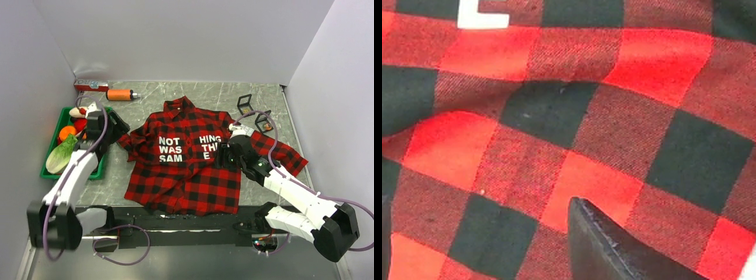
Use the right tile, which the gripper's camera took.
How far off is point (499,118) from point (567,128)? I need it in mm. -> Approx. 34 millimeters.
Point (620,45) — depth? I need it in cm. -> Approx. 22.7 centimeters.
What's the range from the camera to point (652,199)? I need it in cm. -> Approx. 25.0 centimeters.
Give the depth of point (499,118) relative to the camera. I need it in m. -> Approx. 0.253 meters.
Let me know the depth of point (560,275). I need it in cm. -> Approx. 25.9 centimeters.
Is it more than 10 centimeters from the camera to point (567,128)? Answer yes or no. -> Yes.
